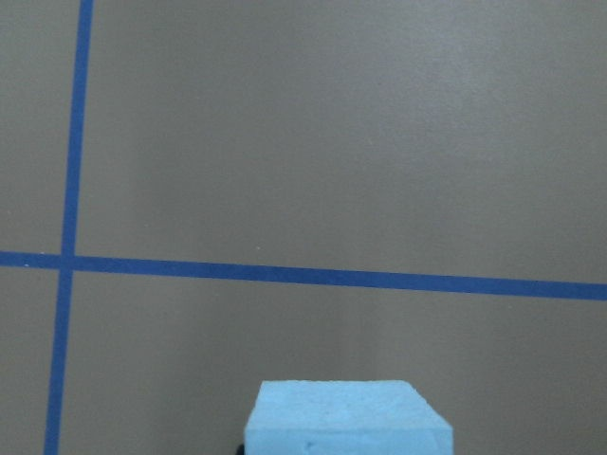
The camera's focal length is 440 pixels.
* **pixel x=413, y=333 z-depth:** 27.2 centimetres.
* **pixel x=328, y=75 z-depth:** 29.1 centimetres.
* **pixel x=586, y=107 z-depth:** 27.5 centimetres.
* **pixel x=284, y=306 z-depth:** 28.0 centimetres.
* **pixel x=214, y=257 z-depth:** 28.7 centimetres.
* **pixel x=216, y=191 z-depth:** 29.0 centimetres.
